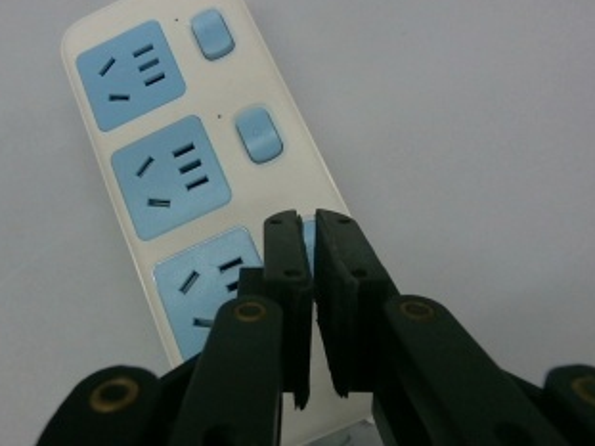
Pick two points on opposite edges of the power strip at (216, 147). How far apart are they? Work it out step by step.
Real span ≈ 6.8 cm
Edges: (113, 200), (294, 109)
Apparent span = √((294 - 113)² + (200 - 109)²) = 203 px
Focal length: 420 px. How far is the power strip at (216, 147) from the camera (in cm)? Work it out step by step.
Distance from the camera = focal length · real span / apparent span = 420 · 6.8 / 203 = 14.1 cm
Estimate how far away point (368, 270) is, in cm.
7.6
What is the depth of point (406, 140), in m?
0.16
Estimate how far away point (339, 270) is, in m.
0.08
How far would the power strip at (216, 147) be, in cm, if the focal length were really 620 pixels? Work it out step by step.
Distance from the camera = focal length · real span / apparent span = 620 · 6.8 / 203 = 20.8 cm
